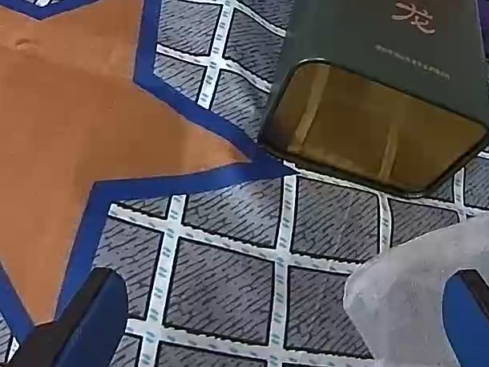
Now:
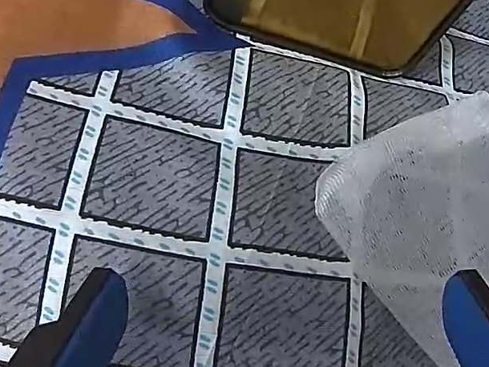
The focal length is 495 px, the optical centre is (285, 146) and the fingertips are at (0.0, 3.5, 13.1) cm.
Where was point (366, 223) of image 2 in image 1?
[390, 326]
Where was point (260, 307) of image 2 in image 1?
out of view
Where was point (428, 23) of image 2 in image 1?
[446, 160]
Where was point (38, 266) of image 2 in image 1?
[127, 366]
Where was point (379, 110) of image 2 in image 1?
[403, 229]
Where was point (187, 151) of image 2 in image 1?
[248, 269]
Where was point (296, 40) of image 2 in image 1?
[333, 166]
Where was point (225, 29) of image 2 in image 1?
[274, 156]
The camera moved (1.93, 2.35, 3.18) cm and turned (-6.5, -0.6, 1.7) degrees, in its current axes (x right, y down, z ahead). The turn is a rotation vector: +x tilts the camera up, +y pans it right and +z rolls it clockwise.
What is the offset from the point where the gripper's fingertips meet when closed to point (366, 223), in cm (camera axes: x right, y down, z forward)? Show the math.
Match in image 1: (390, 326)
Lens distortion: too large to triangulate
Depth ≈ 15.6 cm
Right of the camera = (x - centre x) * depth / focal length = (366 - 285) * 15.6 / 495 = 2.6 cm
Down from the camera = (y - centre y) * depth / focal length = (223 - 146) * 15.6 / 495 = 2.4 cm
Offset = (right, down, depth) - fingertips = (2.6, 2.4, 15.6) - (0.0, 3.5, 13.1) = (2.6, -1.1, 2.5) cm
Between the fingers? no
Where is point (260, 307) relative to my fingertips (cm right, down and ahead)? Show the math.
Match in image 1: out of view, so can't triangulate
Depth ≈ 13.4 cm
Right of the camera = (x - centre x) * depth / focal length = (260 - 285) * 13.4 / 495 = -0.7 cm
Down from the camera = (y - centre y) * depth / focal length = (307 - 146) * 13.4 / 495 = 4.4 cm
Offset = (right, down, depth) - fingertips = (-0.7, 4.4, 13.4) - (0.0, 3.5, 13.1) = (-0.7, 0.9, 0.3) cm
Between the fingers? maybe
